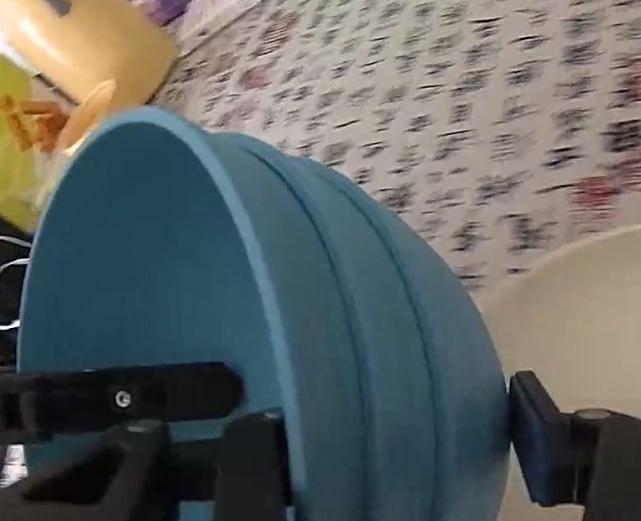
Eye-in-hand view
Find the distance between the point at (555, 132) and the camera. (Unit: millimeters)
320 mm or so.
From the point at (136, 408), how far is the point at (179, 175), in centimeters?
Looks like 6.6 cm.
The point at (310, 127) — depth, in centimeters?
It's about 47.3 cm away.
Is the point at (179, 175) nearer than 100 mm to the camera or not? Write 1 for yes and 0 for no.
0
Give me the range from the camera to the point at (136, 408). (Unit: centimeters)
Maybe 16.4 cm.
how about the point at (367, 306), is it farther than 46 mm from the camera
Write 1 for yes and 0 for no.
1
